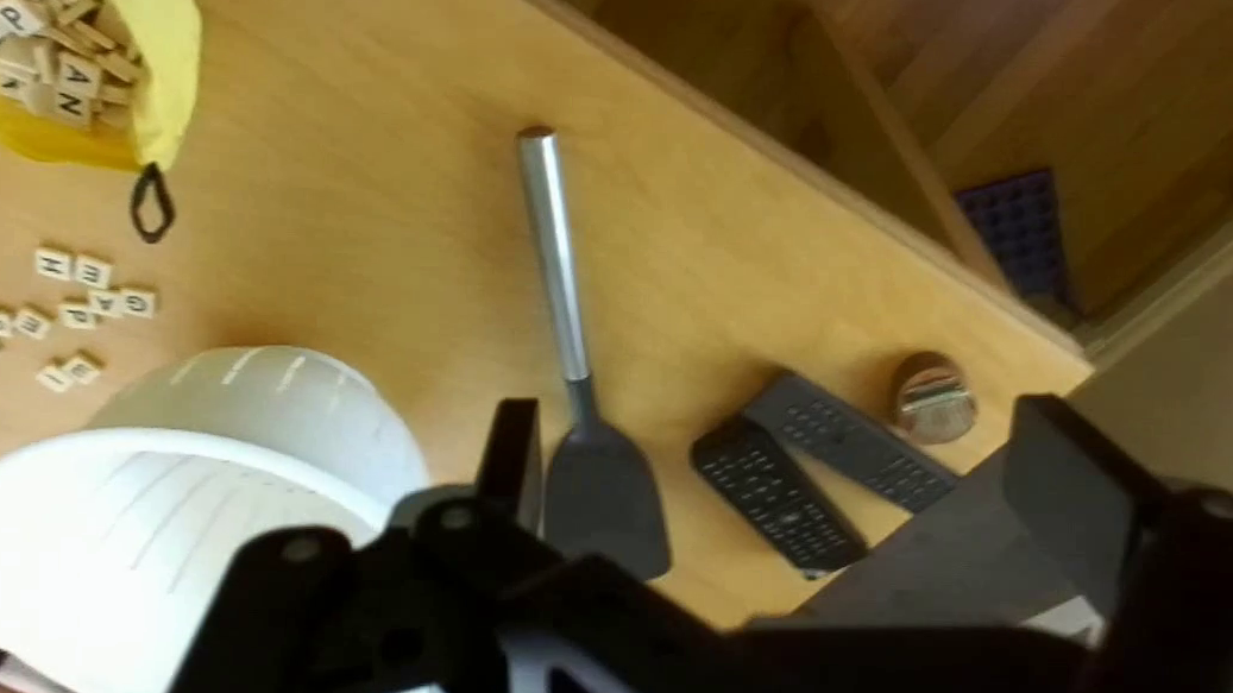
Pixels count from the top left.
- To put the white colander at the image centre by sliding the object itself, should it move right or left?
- Right.
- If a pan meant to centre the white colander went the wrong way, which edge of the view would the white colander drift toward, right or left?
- Left.
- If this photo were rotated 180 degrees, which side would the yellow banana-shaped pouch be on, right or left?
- Right.
